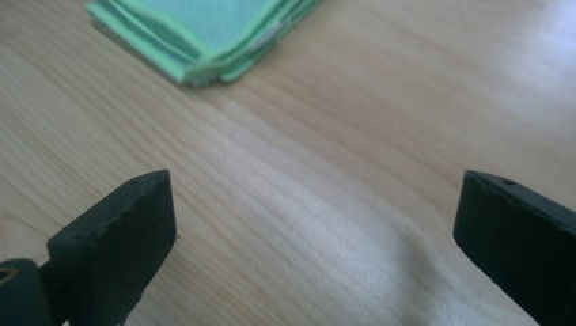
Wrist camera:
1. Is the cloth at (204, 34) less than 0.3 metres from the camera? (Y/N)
Y
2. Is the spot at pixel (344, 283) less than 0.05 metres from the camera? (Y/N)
N
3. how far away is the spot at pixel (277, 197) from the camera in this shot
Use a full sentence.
The distance between the lens and the spot at pixel (277, 197) is 0.131 metres.
